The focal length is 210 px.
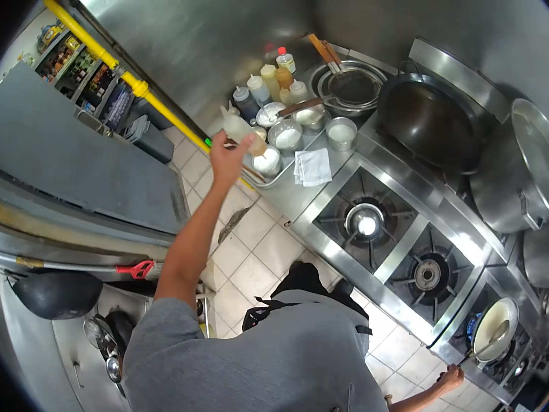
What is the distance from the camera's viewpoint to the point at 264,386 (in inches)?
6.39

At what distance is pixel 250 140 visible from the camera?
46.4cm

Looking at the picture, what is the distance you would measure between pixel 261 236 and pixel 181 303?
4.354 ft

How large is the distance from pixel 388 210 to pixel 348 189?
178 mm

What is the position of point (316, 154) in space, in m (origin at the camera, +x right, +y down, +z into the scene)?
(0.166, -0.204, 0.809)

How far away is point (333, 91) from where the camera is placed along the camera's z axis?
0.805m

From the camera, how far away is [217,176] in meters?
0.455

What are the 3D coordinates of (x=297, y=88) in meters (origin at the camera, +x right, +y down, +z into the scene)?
(0.088, -0.487, 0.773)

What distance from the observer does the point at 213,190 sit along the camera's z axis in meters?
0.448

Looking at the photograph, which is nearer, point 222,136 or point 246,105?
point 222,136

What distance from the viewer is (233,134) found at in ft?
1.477

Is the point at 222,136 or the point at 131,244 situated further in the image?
the point at 131,244

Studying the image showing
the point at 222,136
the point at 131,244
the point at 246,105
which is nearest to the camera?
the point at 222,136

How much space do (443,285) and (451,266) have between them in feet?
0.336

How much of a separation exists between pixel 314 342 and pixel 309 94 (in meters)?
0.862

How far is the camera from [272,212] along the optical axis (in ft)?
5.332

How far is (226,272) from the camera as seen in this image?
5.351 feet

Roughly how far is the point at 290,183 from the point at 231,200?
0.989 metres

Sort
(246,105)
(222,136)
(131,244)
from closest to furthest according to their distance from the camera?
(222,136) < (246,105) < (131,244)

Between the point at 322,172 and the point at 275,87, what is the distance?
1.385ft

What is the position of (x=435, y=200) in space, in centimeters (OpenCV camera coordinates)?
(62.8, -2.1, 65.0)

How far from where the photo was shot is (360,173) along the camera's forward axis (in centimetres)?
76.8
